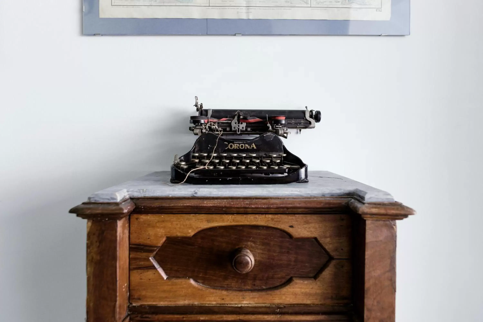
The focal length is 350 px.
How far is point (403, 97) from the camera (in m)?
0.851
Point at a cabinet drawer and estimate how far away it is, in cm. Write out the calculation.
Pixel: (239, 259)
Opposite edges: (131, 259), (349, 259)
Apparent span = 349 − 131 = 218 px
Real span ≈ 33.1 cm
Distance = focal length × real span ÷ apparent span = 350 × 33.1 ÷ 218 = 53.1 cm
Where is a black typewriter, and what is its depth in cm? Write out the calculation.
Pixel: (243, 147)
Opposite edges: (175, 159), (319, 121)
Apparent span = √((319 − 175)² + (159 − 121)²) = 149 px
Real span ≈ 26.8 cm
Distance = focal length × real span ÷ apparent span = 350 × 26.8 ÷ 149 = 63.0 cm
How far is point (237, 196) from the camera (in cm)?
53.3
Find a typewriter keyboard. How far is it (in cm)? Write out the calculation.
Pixel: (236, 162)
Opposite edges: (175, 163), (299, 166)
Apparent span = √((299 − 175)² + (166 − 163)²) = 124 px
Real span ≈ 21.8 cm
Distance = focal length × real span ÷ apparent span = 350 × 21.8 ÷ 124 = 61.5 cm
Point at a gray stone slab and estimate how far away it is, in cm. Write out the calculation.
Pixel: (235, 190)
Opposite edges: (91, 197), (388, 192)
Apparent span = √((388 − 91)² + (197 − 192)²) = 297 px
Real span ≈ 45.7 cm
Distance = focal length × real span ÷ apparent span = 350 × 45.7 ÷ 297 = 53.9 cm
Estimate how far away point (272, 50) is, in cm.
84.4
